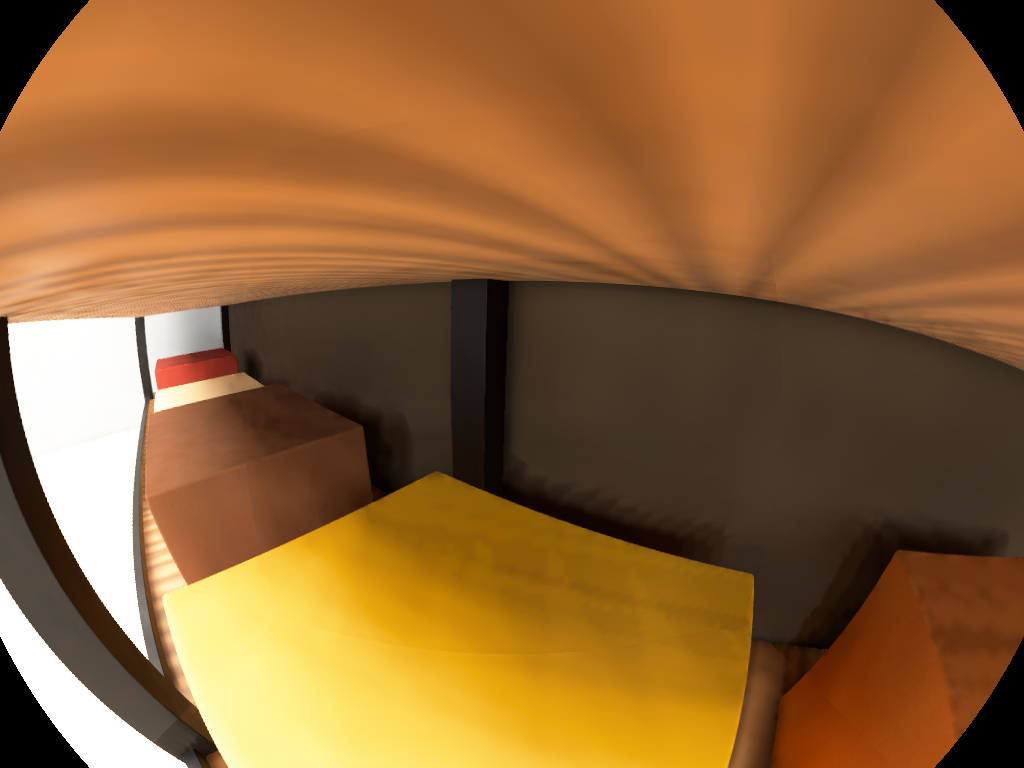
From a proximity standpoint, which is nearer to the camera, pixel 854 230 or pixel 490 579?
pixel 854 230

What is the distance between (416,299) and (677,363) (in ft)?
1.561

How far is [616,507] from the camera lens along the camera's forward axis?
0.479 meters

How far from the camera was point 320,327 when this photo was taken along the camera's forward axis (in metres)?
0.881

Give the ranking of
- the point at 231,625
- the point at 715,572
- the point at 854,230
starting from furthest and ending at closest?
the point at 715,572, the point at 231,625, the point at 854,230

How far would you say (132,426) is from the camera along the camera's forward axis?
149.9cm

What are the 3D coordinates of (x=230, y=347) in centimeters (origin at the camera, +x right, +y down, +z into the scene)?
(-189.3, -24.5, 176.4)

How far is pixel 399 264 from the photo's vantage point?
26.6cm

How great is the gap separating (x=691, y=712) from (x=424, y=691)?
0.621ft

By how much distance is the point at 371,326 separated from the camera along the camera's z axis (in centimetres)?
73.0

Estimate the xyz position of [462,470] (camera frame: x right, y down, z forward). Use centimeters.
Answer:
(-8.4, 14.6, 56.6)

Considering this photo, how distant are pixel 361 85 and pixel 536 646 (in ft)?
1.013

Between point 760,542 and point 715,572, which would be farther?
point 760,542

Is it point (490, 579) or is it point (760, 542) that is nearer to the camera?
point (490, 579)

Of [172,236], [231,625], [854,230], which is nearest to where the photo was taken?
[854,230]

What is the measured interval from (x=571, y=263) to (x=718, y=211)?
172 millimetres

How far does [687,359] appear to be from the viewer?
0.389 m

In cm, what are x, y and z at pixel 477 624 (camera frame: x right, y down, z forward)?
(-2.9, 19.9, 23.6)

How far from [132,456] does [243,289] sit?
222.3 cm

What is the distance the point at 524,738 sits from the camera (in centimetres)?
13.5

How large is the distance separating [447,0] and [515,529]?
407 millimetres

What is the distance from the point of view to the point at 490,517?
0.391 meters

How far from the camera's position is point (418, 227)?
0.124 m
